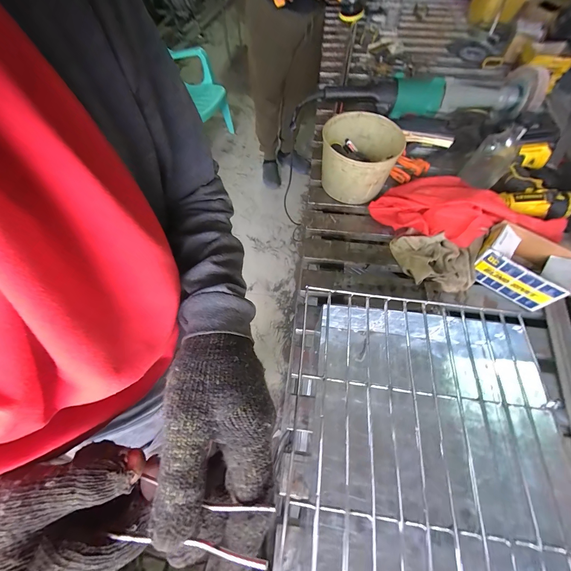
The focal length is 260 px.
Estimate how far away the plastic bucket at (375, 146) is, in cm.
55.5
